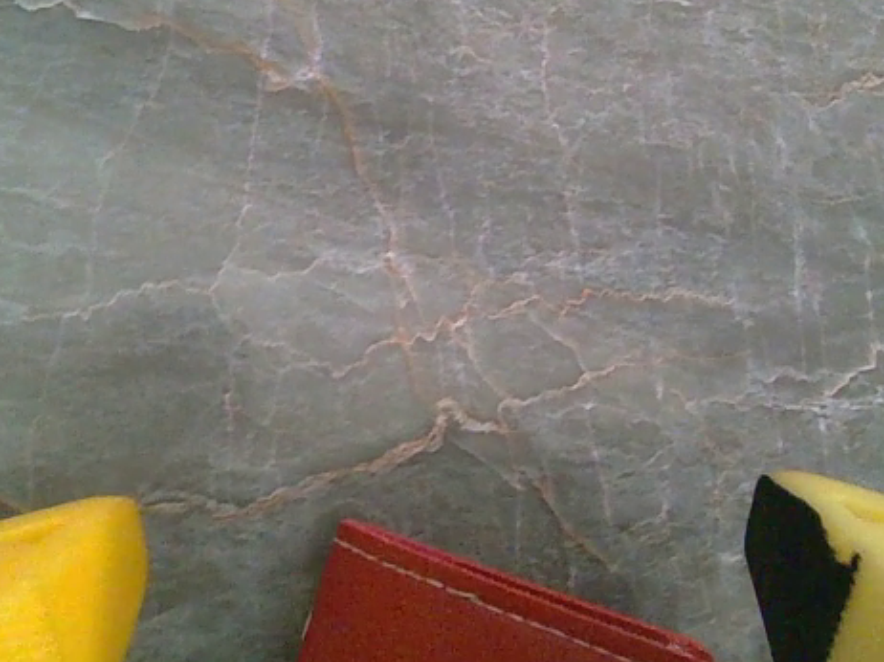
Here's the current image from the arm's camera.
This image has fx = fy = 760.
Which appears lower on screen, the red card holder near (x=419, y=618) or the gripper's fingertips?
the red card holder near (x=419, y=618)
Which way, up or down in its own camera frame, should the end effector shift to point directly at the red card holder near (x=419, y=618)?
down
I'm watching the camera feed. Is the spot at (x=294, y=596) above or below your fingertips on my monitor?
below
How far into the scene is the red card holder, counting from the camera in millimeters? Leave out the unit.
104
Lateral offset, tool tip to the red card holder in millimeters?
3 to the left
